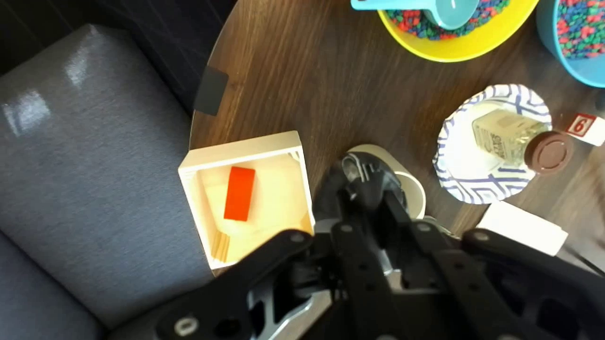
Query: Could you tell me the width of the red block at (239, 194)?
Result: 3.0 centimetres
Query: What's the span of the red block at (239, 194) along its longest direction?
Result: 6.5 centimetres
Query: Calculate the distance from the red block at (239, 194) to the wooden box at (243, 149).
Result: 6.0 centimetres
